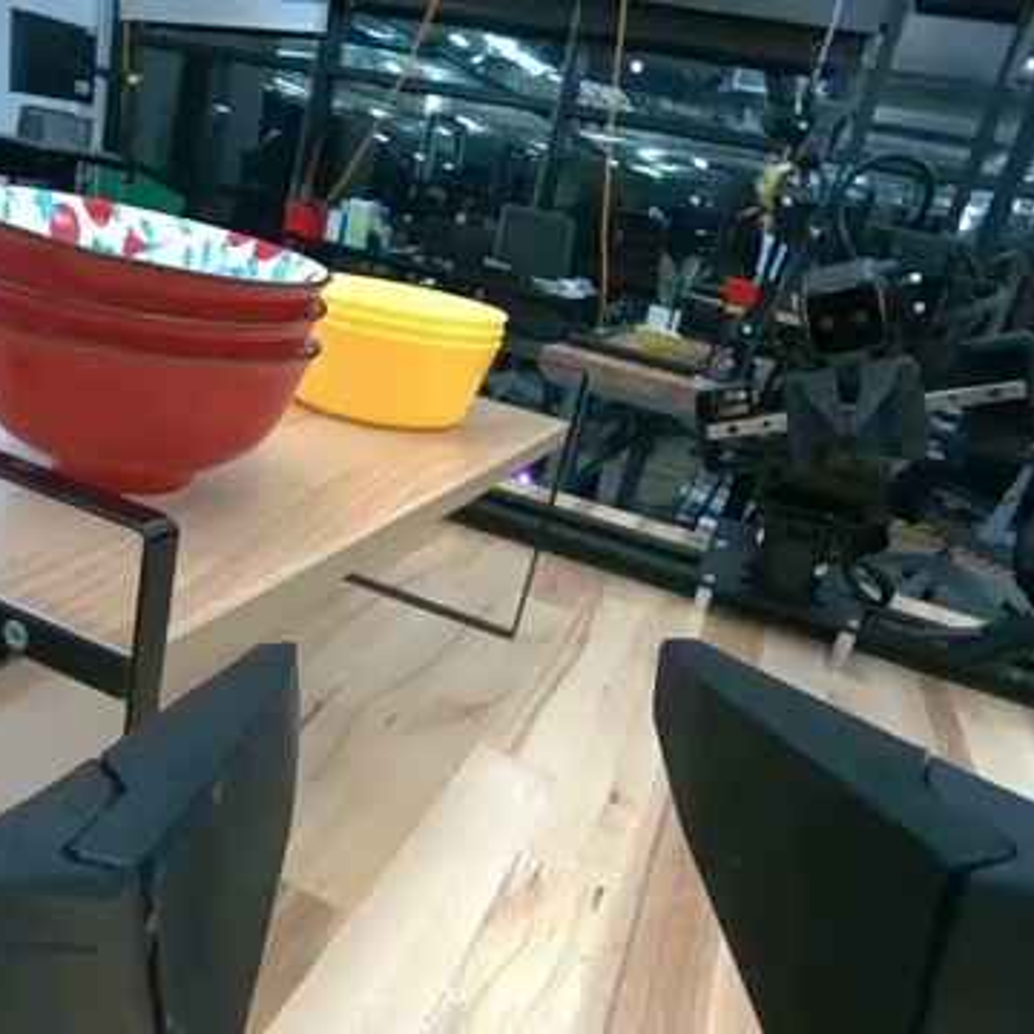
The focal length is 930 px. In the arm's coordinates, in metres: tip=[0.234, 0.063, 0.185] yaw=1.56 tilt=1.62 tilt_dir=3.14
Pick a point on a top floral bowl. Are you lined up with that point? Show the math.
Top floral bowl: at (156, 271)
Going straight down, the gripper lands: below the image
Error right in the image: about -0.081 m
Error up in the image: about 0.152 m
Image right, in the arm's axes = (cos(yaw), sin(yaw)) = (cos(1.56), sin(1.56)) = (0.011, 1.000)
Image up, in the arm's axes = (-sin(yaw), cos(yaw)) = (-1.000, 0.011)
Move = error right * image right + error up * image up = -0.081 * (0.011, 1.000) + 0.152 * (-1.000, 0.011) = (-0.153, -0.079) m
New position = tip + move = (0.234, 0.063) + (-0.153, -0.079) = (0.081, -0.016) m
Distance to move = sqrt((-0.153)^2 + (-0.079)^2) = 0.172 m
Lined up (within 0.02 m)? 0.172 >= 0.02, so no
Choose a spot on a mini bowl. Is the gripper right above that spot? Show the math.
Mini bowl: at (47, 314)
Going straight down, the gripper lands: below the image
Error right in the image: about -0.109 m
Error up in the image: about 0.153 m
Image right, in the arm's axes = (cos(yaw), sin(yaw)) = (cos(1.56), sin(1.56)) = (0.011, 1.000)
Image up, in the arm's axes = (-sin(yaw), cos(yaw)) = (-1.000, 0.011)
Move = error right * image right + error up * image up = -0.109 * (0.011, 1.000) + 0.153 * (-1.000, 0.011) = (-0.154, -0.107) m
New position = tip + move = (0.234, 0.063) + (-0.154, -0.107) = (0.080, -0.044) m
Distance to move = sqrt((-0.154)^2 + (-0.107)^2) = 0.188 m
Lined up (within 0.02 m)? 0.188 >= 0.02, so no
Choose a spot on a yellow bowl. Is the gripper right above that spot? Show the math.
Yellow bowl: at (386, 377)
Going straight down, the gripper lands: below the image
Error right in the image: about -0.018 m
Error up in the image: about 0.341 m
Image right, in the arm's axes = (cos(yaw), sin(yaw)) = (cos(1.56), sin(1.56)) = (0.011, 1.000)
Image up, in the arm's axes = (-sin(yaw), cos(yaw)) = (-1.000, 0.011)
Move = error right * image right + error up * image up = -0.018 * (0.011, 1.000) + 0.341 * (-1.000, 0.011) = (-0.341, -0.014) m
New position = tip + move = (0.234, 0.063) + (-0.341, -0.014) = (-0.107, 0.049) m
Distance to move = sqrt((-0.341)^2 + (-0.014)^2) = 0.341 m
Lined up (within 0.02 m)? 0.341 >= 0.02, so no
